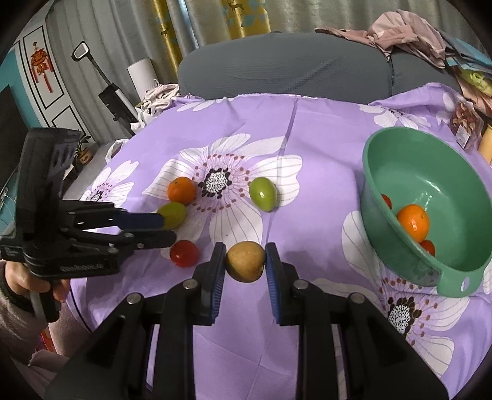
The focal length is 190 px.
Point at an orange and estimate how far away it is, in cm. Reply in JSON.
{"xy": [181, 190], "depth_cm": 24.7}
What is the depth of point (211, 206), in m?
0.26
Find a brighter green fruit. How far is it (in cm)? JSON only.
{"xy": [173, 211], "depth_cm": 22.8}
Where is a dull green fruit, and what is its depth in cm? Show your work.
Location: (262, 188)
Edge pixels: (251, 181), (275, 205)
Apparent size = sqrt((275 - 251)**2 + (205 - 181)**2) = 34 px
Real size ~ 4.1 cm
Distance = focal length * real size / apparent size = 190 * 4.1 / 34 = 22.9 cm
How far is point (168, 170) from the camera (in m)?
0.29
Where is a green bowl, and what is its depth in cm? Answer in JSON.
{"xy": [402, 171], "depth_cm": 20.3}
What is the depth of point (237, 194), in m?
0.26
